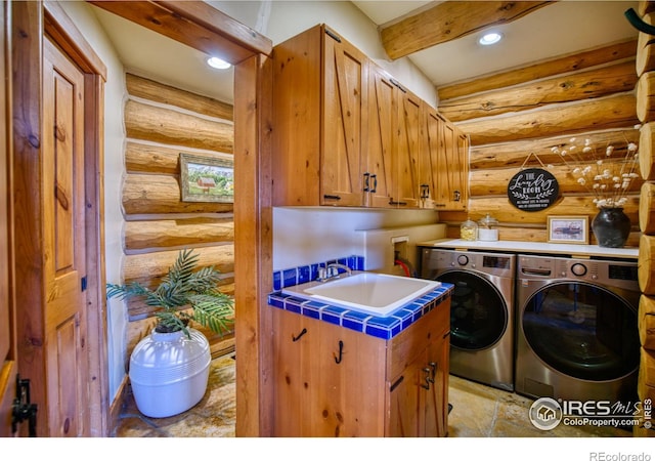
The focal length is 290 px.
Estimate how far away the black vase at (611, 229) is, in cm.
215.0
